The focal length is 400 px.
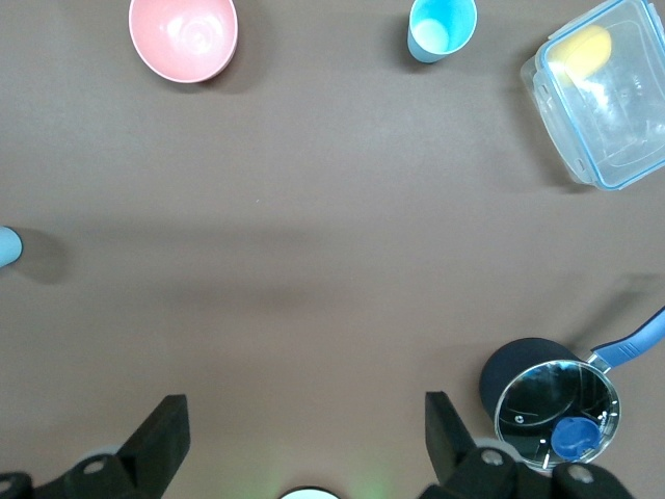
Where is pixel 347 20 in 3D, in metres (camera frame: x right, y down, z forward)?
(0.017, -0.308, 0.533)

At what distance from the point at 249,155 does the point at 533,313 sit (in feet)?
1.58

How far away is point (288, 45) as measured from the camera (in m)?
0.54

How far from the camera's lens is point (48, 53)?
54.9cm

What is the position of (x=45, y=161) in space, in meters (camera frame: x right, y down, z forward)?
(-0.421, -0.130, 0.578)

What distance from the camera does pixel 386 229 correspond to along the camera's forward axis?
1.926ft

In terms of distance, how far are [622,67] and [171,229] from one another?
2.072 ft

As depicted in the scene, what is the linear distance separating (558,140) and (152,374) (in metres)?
0.69

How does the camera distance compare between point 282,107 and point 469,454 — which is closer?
point 469,454

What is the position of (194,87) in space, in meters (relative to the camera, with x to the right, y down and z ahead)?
(-0.194, -0.226, 0.554)

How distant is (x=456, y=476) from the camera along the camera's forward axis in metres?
0.10

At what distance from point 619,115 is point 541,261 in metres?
0.21

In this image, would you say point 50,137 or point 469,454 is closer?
point 469,454

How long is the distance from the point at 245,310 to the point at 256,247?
10.0 cm

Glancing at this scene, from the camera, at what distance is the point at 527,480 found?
0.330ft

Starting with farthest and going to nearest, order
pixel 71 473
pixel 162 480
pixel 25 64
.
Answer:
pixel 25 64 → pixel 162 480 → pixel 71 473

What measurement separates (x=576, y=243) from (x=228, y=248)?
20.18 inches

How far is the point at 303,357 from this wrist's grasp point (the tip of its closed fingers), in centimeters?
48.0

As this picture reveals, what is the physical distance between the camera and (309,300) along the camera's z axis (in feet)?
2.01

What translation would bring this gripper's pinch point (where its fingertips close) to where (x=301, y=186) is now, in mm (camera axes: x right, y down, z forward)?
(-37, -152, 414)

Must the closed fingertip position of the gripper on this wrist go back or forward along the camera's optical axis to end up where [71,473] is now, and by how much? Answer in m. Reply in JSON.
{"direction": "back", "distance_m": 0.062}

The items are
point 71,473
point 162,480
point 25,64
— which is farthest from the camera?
point 25,64

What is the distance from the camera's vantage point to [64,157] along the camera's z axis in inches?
22.70

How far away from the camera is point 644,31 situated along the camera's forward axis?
0.47m

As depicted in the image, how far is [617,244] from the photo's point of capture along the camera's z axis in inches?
22.97

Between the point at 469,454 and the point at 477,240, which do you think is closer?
the point at 469,454

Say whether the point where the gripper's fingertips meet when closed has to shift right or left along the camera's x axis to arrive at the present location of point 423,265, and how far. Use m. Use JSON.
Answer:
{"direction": "right", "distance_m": 0.142}
